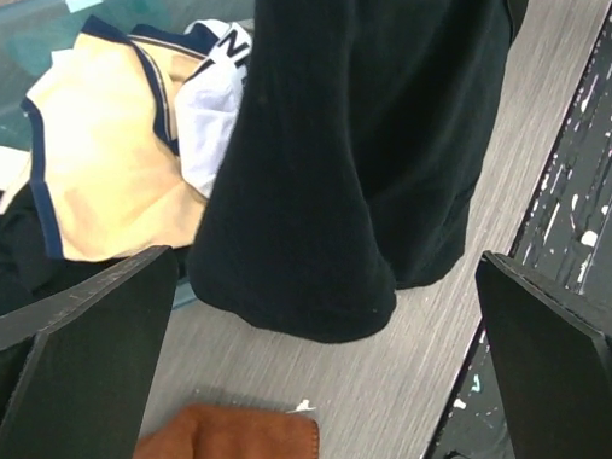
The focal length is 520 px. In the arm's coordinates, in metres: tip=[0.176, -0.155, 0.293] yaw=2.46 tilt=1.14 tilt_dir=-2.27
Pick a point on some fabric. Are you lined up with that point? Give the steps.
Fabric: pixel (223, 445)
Going straight down, the gripper lands at: (320, 313)
Offset right in the picture ≈ -0.069 m
Offset up in the picture ≈ -0.094 m
Picture right, in the arm's axes = (cos(yaw), sin(yaw)) = (cos(2.46), sin(2.46)) = (-0.777, 0.630)
Picture up, in the arm's axes = (-sin(yaw), cos(yaw)) = (-0.630, -0.777)
Move = offset right × picture right + offset up × picture up = -0.069 × (-0.777, 0.630) + (-0.094) × (-0.630, -0.777) = (0.113, 0.030) m
Target = tip + move = (0.176, -0.155) + (0.113, 0.030) = (0.289, -0.125) m
Length of the move = √(0.113² + 0.030²) = 0.117 m
Lined up (within 0.02 m)? 0.117 ≥ 0.02, so no
